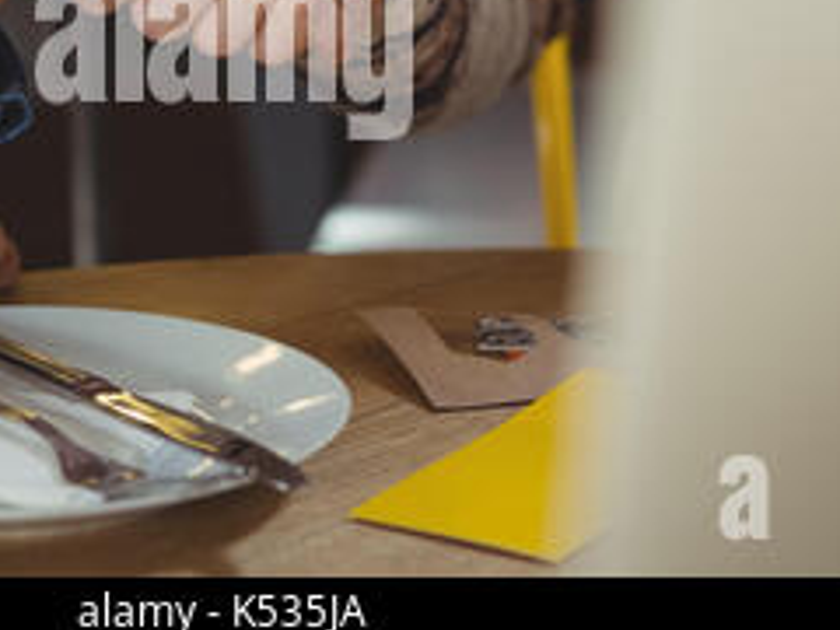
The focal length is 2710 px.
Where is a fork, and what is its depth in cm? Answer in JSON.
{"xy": [29, 418], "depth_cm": 100.5}
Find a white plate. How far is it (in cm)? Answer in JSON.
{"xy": [120, 355], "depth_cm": 111.9}
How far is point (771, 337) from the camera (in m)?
0.683
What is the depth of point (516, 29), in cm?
155.4
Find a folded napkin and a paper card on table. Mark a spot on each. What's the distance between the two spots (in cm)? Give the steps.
Folded napkin: pixel (5, 442), depth ≈ 99.1 cm
Paper card on table: pixel (516, 481), depth ≈ 97.6 cm
Difference in the image plane ≈ 18.6 cm
Depth difference = 99.1 - 97.6 = 1.5 cm
Total distance = √(difference in the image plane² + depth difference²) = √(18.6² + 1.5²) = 18.7 cm
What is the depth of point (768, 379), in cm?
68.7
